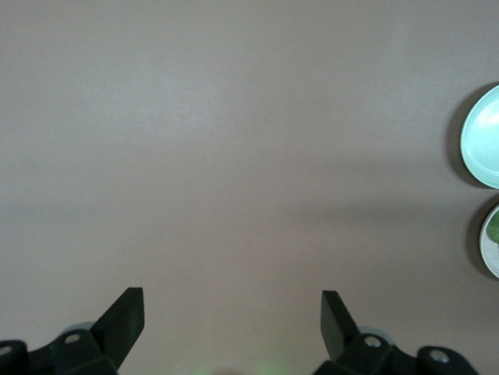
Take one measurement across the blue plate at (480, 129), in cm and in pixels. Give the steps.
Real size ≈ 14.7 cm
Edge pixels: (479, 99), (479, 180)
Apparent size = 180 - 99 = 81 px
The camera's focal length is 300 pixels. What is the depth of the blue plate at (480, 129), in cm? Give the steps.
Depth = focal length × real size / apparent size = 300 × 14.7 / 81 = 54.4 cm
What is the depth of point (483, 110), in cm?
54.5
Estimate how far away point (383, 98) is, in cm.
56.0
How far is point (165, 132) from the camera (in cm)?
59.0
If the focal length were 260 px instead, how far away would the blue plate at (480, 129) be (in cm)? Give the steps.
Depth = focal length × real size / apparent size = 260 × 14.7 / 81 = 47.2 cm
